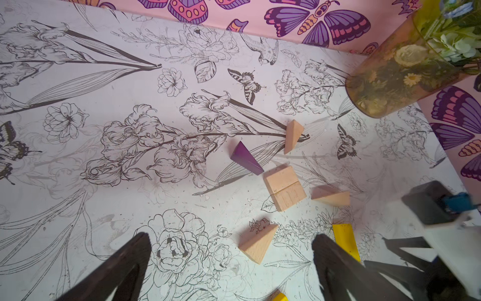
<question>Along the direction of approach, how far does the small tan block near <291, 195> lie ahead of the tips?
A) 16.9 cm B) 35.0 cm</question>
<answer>A)</answer>
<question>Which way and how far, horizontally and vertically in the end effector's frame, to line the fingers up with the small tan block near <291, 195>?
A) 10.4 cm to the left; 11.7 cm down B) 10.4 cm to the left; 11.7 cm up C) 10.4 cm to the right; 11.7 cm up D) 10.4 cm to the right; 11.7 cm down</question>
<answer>D)</answer>
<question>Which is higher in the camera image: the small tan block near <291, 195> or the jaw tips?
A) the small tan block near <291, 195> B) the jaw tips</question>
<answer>A)</answer>
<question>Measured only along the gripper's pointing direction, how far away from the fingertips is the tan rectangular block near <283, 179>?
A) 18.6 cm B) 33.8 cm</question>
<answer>A)</answer>
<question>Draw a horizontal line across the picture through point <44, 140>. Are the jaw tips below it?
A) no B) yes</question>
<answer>B)</answer>
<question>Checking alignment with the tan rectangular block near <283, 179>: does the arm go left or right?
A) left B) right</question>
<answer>B)</answer>
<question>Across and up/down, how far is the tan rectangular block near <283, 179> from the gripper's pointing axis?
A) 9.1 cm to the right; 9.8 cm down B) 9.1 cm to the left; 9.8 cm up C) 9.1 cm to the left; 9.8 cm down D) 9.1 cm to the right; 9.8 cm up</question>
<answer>A)</answer>
